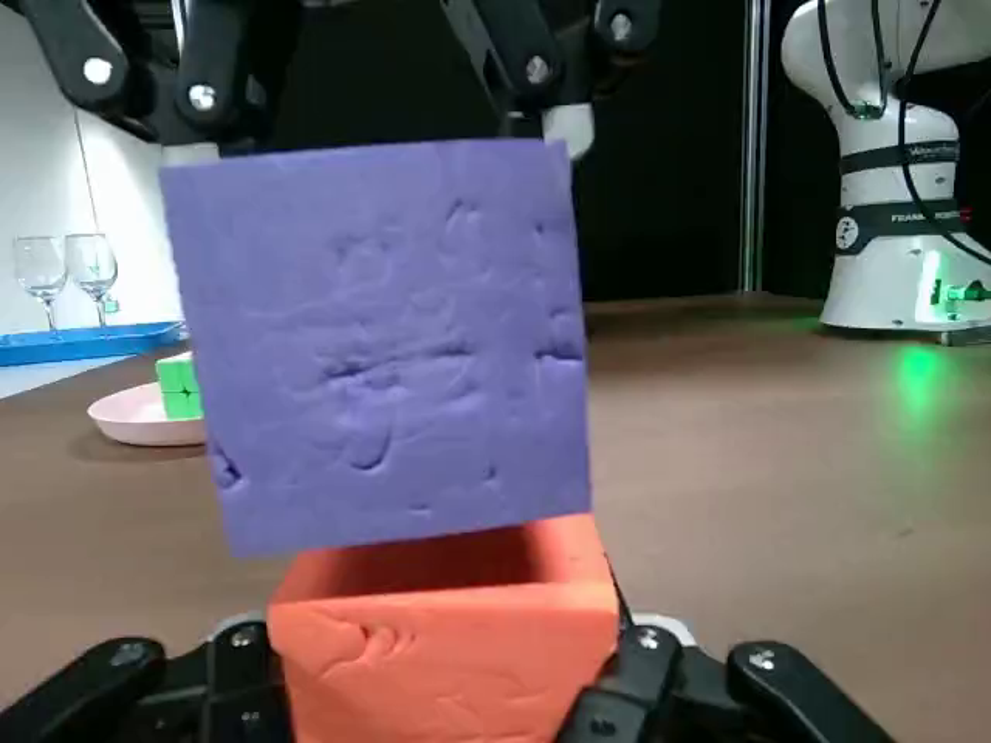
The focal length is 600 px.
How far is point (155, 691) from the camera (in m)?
0.10
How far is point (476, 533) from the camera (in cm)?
12.0
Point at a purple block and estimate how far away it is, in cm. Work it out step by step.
Position in the image: (383, 294)
Endpoints: (362, 147), (402, 540)
Apparent span = √((402 − 362)² + (540 − 147)²) = 395 px
Actual span ≈ 5.8 cm
Depth = focal length × actual span ÷ apparent span = 600 × 5.8 ÷ 395 = 8.8 cm
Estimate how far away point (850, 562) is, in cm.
22.2
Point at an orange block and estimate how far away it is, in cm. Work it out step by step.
Position in the image: (469, 638)
Endpoints: (283, 667), (616, 621)
Apparent span = √((616 − 283)² + (667 − 621)²) = 336 px
Actual span ≈ 5.5 cm
Depth = focal length × actual span ÷ apparent span = 600 × 5.5 ÷ 336 = 9.8 cm
